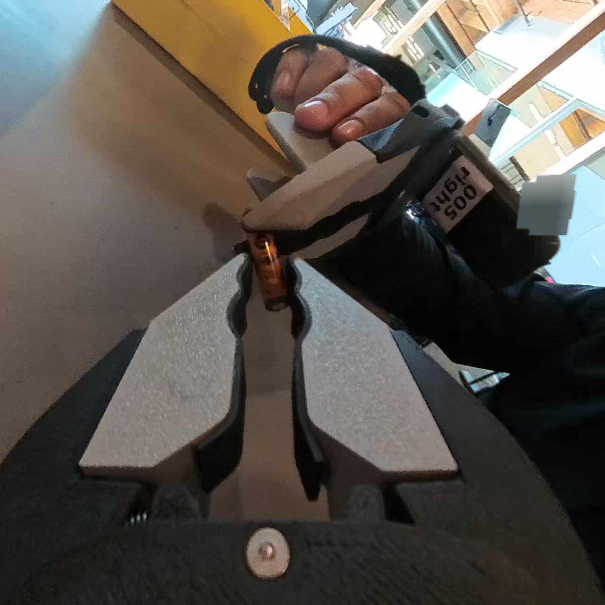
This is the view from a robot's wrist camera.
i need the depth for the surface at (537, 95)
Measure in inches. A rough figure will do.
Approximately 200 inches.
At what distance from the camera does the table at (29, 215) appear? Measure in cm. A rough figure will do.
Approximately 16 centimetres.
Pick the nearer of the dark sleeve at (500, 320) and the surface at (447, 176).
The surface at (447, 176).
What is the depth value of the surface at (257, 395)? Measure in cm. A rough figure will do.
Approximately 21 centimetres.
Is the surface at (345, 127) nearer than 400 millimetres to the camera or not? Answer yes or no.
Yes.
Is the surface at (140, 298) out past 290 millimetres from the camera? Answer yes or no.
No.
